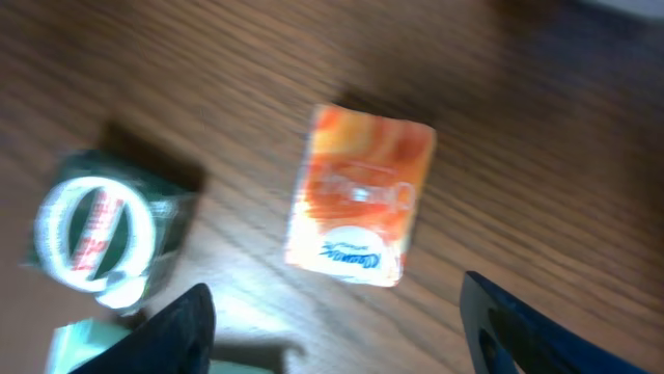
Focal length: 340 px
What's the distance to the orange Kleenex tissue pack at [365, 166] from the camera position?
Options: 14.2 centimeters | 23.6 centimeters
14.2 centimeters
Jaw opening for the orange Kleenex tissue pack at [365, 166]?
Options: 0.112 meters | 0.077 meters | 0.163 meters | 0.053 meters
0.053 meters
